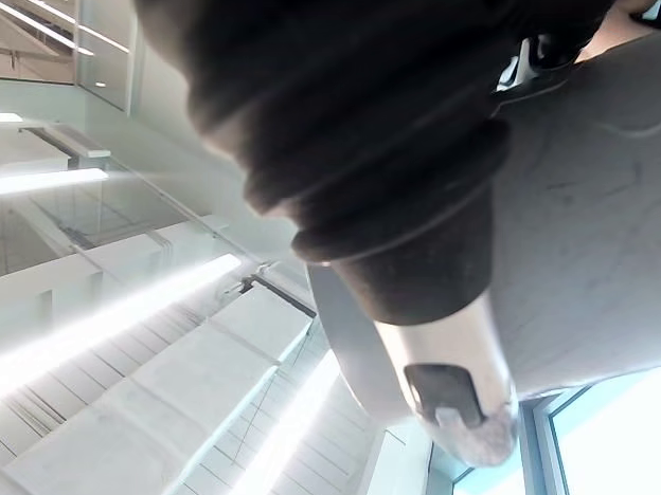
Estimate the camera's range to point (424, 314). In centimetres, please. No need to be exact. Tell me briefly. 7 cm, roughly.
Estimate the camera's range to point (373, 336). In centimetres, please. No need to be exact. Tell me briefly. 10 cm, roughly.
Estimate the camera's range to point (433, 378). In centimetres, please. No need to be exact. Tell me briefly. 8 cm, roughly.
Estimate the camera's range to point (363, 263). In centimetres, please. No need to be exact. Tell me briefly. 7 cm, roughly.
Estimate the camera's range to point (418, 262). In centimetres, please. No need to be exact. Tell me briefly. 7 cm, roughly.
